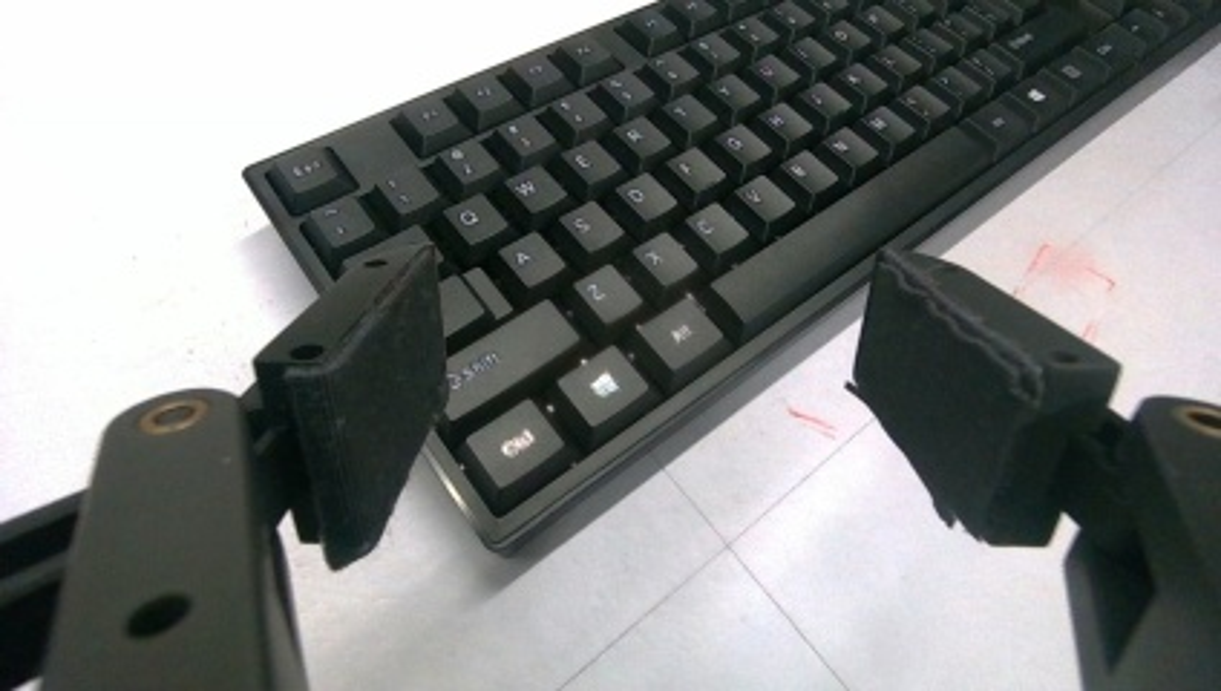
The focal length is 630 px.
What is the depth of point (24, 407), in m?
0.149
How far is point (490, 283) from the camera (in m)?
0.157
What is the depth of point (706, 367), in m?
0.153
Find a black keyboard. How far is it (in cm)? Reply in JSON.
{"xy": [658, 182], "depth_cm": 18.2}
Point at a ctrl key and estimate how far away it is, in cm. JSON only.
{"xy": [514, 453], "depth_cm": 13.4}
